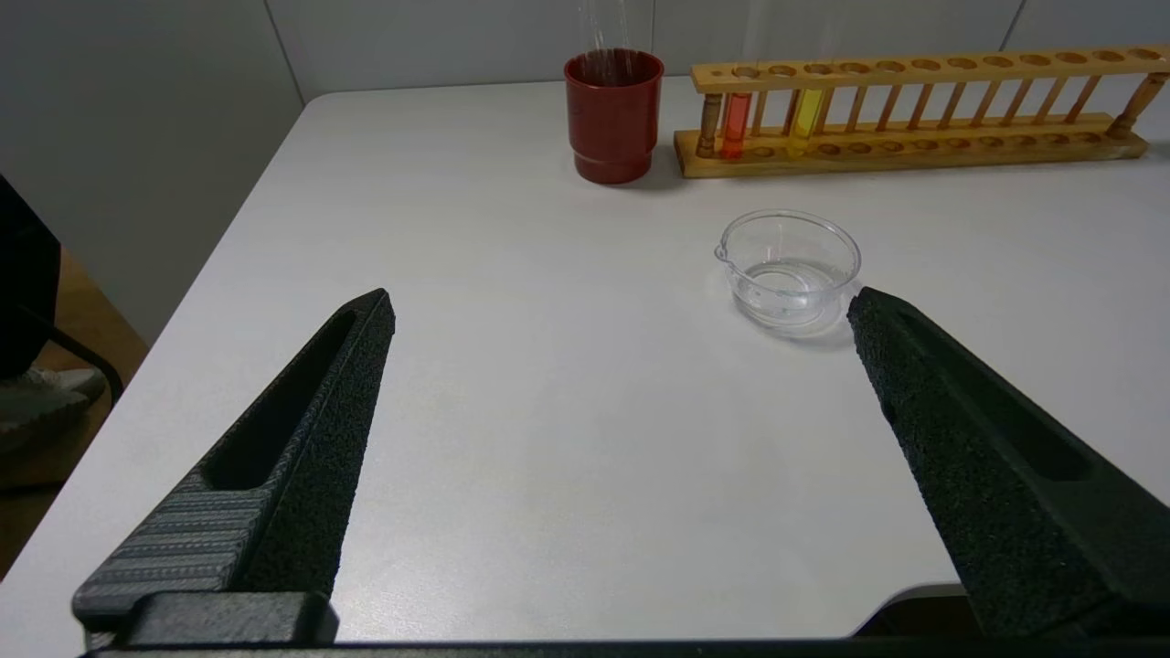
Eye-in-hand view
To fit around the red cup, the fingers should spread 74 mm.
The true length of the red cup, not its pixel size, is 113 mm.
Along the camera's viewing axis, the red cup is 493 mm out.
